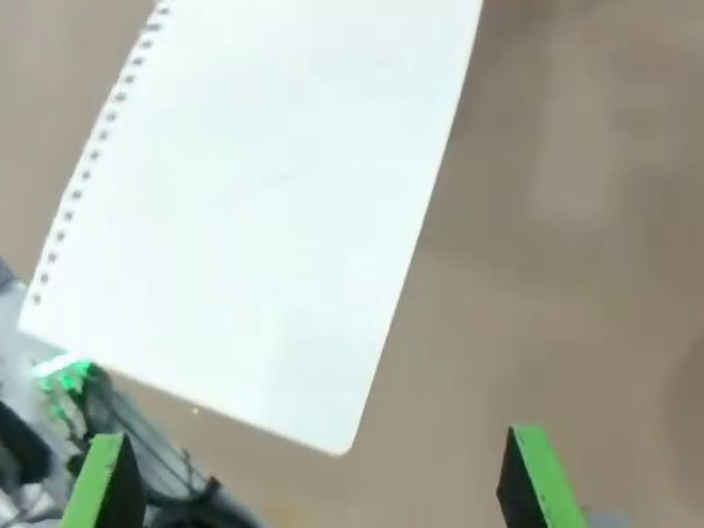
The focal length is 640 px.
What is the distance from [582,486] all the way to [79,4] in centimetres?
56.0

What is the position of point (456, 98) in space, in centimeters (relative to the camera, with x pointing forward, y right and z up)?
(21.3, 3.5, 5.6)

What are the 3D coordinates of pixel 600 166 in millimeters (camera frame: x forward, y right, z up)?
(337, 136, 55)

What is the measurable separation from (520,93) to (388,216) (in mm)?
188

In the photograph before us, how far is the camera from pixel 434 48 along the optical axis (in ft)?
0.730

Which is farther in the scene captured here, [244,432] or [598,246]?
[244,432]

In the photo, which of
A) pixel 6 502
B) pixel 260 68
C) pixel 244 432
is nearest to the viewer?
pixel 260 68

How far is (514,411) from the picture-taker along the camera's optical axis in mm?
384

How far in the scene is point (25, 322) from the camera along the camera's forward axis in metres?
0.222

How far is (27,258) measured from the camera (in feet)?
1.991

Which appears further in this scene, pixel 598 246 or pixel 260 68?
pixel 598 246

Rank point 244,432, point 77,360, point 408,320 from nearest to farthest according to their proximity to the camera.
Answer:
point 408,320, point 244,432, point 77,360

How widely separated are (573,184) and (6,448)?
906mm

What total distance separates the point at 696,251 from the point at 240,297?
0.249 meters

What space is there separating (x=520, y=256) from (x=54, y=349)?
604mm

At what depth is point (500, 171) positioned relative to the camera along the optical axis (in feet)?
1.197

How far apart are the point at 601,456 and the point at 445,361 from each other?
0.377 ft

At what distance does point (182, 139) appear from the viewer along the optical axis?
22.9 cm

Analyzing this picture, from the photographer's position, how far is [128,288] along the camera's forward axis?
21.6 cm

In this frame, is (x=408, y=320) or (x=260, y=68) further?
(x=408, y=320)

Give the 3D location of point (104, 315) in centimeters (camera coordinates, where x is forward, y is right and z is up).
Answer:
(21.5, -8.7, -1.7)

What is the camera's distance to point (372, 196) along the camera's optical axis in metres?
0.209

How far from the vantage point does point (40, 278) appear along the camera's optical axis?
0.225 meters
